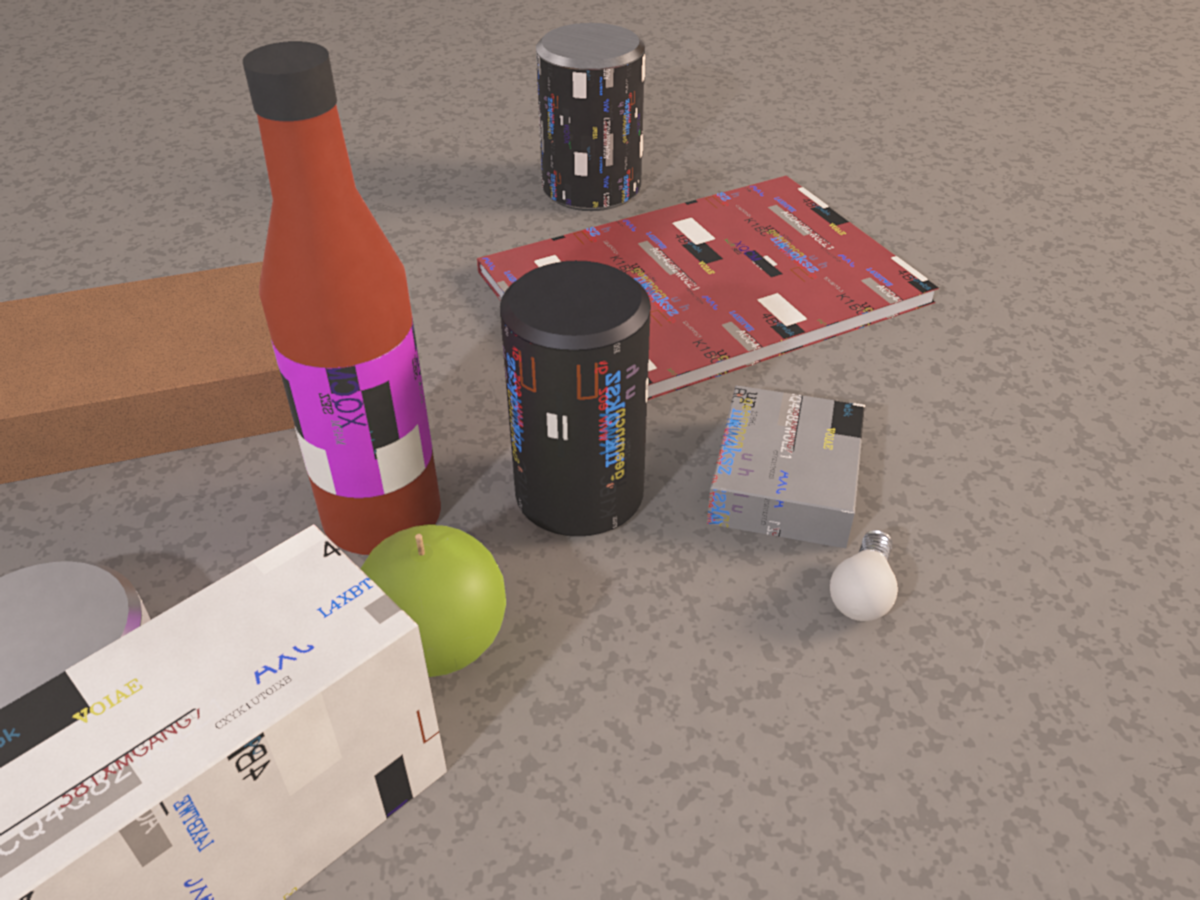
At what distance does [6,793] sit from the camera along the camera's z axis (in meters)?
0.300

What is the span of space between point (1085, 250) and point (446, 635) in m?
0.532

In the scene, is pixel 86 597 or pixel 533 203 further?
pixel 533 203

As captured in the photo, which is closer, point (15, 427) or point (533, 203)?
point (15, 427)

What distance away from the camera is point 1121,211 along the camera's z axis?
29.05 inches

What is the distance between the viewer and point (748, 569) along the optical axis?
0.489 m

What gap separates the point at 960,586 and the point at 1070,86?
0.616 metres

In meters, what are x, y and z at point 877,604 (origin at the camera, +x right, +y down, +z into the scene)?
(0.122, 0.068, 0.449)

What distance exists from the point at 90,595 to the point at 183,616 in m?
0.113

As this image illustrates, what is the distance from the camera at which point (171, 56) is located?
0.952 meters

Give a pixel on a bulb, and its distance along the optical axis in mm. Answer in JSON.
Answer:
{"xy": [865, 580], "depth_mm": 448}

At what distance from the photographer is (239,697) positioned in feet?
1.065

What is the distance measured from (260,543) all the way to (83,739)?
0.194 metres

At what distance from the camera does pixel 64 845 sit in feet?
0.947

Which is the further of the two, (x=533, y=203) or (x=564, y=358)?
(x=533, y=203)

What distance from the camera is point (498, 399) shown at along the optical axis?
584 mm

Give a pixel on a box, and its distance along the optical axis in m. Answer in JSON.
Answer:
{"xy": [788, 466], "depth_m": 0.504}

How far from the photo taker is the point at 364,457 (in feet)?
1.488

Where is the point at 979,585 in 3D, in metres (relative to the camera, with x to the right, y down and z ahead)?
(0.179, 0.064, 0.482)
